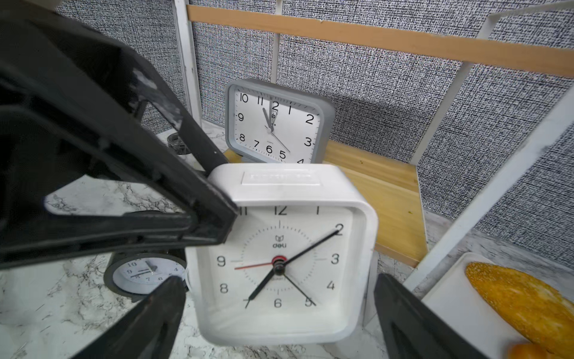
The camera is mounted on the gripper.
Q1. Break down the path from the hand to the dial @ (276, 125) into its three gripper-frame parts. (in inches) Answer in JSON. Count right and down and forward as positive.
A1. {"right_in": -0.3, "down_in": -0.9, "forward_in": 8.2}

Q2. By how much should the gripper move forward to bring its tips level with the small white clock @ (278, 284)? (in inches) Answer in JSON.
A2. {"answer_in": 0.4}

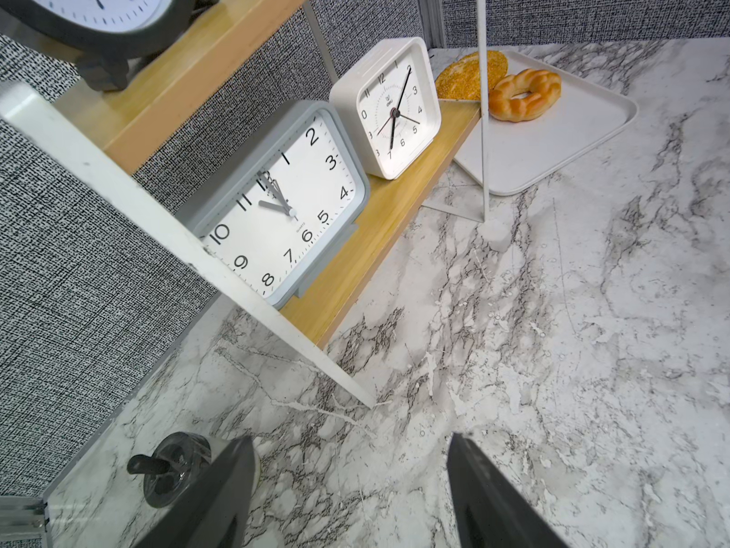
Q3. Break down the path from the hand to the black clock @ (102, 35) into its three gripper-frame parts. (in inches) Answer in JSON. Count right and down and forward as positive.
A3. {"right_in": -4.4, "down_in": -4.6, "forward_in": 4.3}

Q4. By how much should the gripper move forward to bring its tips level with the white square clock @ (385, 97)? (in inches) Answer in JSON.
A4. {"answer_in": 9.2}

